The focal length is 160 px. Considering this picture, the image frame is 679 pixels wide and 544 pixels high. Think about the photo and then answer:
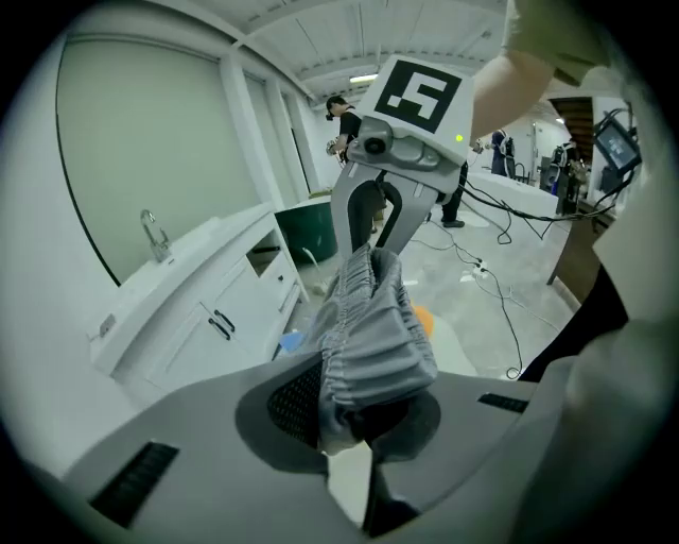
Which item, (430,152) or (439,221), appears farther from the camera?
(439,221)

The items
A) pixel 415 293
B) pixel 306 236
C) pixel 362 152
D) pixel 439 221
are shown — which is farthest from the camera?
pixel 439 221

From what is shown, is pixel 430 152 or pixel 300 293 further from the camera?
pixel 300 293

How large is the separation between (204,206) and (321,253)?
111.5 centimetres

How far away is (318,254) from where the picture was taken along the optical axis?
162.8 centimetres

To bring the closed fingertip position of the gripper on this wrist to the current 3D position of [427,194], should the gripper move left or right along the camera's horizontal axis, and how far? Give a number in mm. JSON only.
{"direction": "right", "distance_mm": 68}

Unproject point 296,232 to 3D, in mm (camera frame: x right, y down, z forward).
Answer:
(-344, -351, 1362)

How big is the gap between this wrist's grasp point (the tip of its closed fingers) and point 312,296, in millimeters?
1185

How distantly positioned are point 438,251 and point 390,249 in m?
1.567

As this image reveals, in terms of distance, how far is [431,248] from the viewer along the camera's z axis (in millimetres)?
1439

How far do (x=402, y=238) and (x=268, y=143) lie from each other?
95.04 inches

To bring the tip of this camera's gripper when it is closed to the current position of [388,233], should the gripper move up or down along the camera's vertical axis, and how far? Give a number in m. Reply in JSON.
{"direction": "up", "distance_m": 0.088}

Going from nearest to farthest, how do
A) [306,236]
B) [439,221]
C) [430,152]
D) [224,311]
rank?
[430,152], [224,311], [306,236], [439,221]

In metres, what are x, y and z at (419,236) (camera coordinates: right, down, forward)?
(0.935, -0.399, 1.648)

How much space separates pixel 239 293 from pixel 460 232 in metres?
2.143

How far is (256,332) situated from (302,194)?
2354mm

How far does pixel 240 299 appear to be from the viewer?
0.596m

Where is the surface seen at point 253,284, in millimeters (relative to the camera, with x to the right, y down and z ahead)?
(-374, 55, 677)

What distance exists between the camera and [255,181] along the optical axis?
56.56 inches

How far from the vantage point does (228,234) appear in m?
0.532

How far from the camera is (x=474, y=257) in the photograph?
1185mm

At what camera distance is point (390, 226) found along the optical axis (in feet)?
0.444

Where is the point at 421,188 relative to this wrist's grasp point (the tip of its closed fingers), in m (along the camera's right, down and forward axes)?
(0.064, -0.124, 0.007)

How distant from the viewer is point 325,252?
64.81 inches

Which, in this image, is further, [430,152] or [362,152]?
[362,152]

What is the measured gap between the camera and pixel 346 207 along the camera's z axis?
14.5 cm

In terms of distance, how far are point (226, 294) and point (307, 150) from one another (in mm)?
3168
